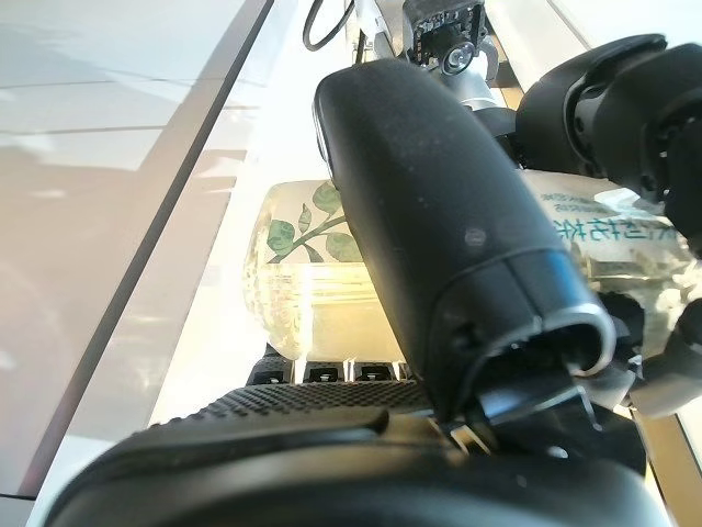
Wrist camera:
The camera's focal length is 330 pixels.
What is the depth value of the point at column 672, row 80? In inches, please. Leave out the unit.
2.6
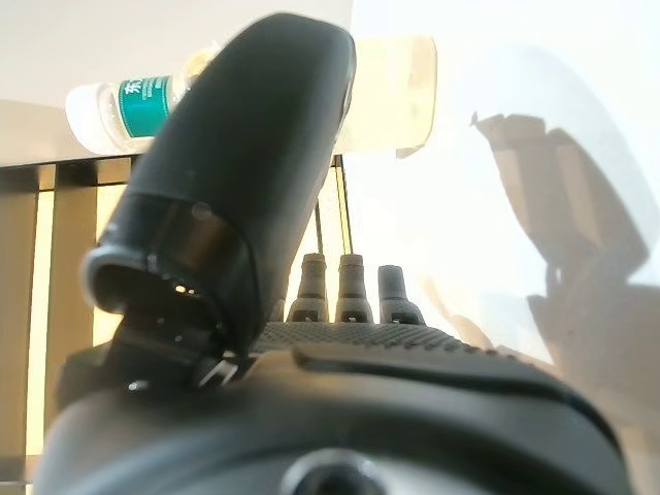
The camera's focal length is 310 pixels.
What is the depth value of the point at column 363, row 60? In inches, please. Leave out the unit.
6.6
